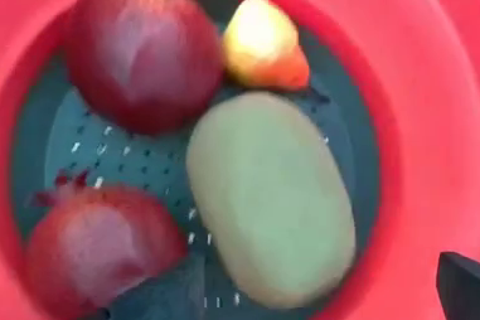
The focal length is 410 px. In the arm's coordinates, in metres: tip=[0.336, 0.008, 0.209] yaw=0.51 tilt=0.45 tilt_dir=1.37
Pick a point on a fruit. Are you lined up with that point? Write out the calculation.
Fruit: at (266, 180)
Going straight down, the gripper lands at: (301, 258)
Gap right in the picture: about -0.011 m
Gap up in the picture: about 0.024 m
Picture right, in the arm's axes = (cos(yaw), sin(yaw)) = (cos(0.51), sin(0.51)) = (0.873, 0.488)
Picture up, in the arm's axes = (-sin(yaw), cos(yaw)) = (-0.488, 0.873)
Move = gap right * picture right + gap up * picture up = -0.011 * (0.873, 0.488) + 0.024 * (-0.488, 0.873) = (-0.021, 0.016) m
Goal = tip + move = (0.336, 0.008) + (-0.021, 0.016) = (0.315, 0.024) m
Distance to move = sqrt((-0.021)^2 + 0.016^2) = 0.026 m
Lined up (within 0.02 m)? 0.026 >= 0.02, so no
